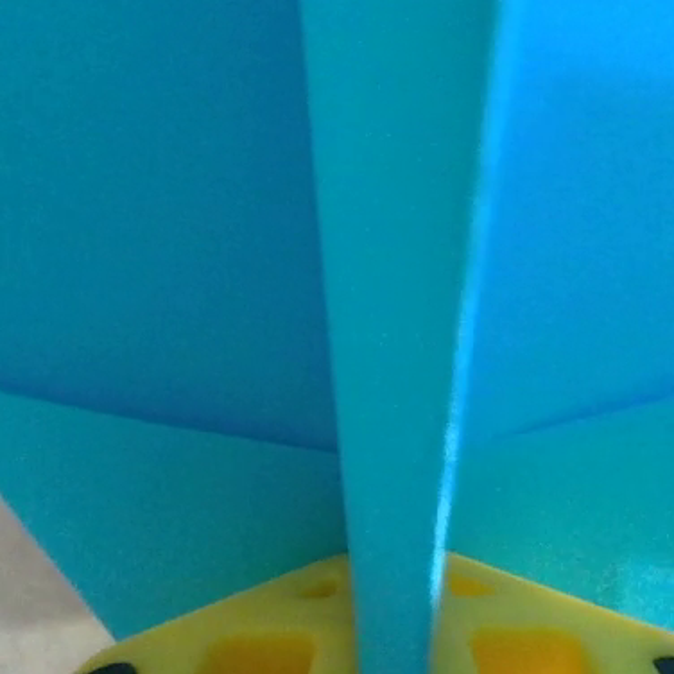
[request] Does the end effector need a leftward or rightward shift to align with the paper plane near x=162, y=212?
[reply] Left
